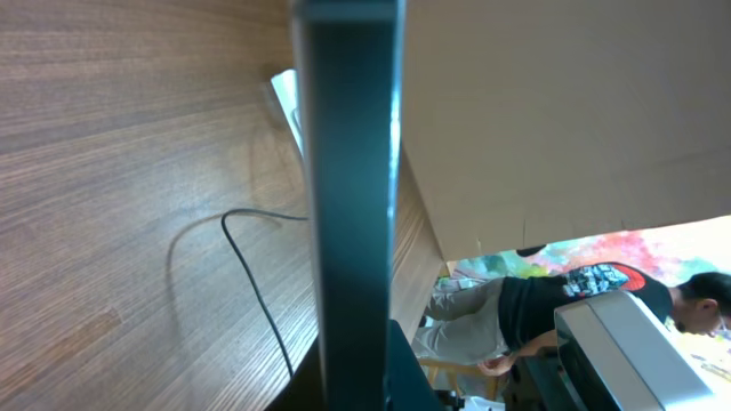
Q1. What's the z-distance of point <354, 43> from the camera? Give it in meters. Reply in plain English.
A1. I'd say 0.039 m.

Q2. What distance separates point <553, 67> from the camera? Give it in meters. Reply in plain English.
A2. 0.747 m or so.

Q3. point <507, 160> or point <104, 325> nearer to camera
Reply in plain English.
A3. The closer one is point <104, 325>.

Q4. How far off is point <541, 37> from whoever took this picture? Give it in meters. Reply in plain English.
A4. 0.730 m or so.

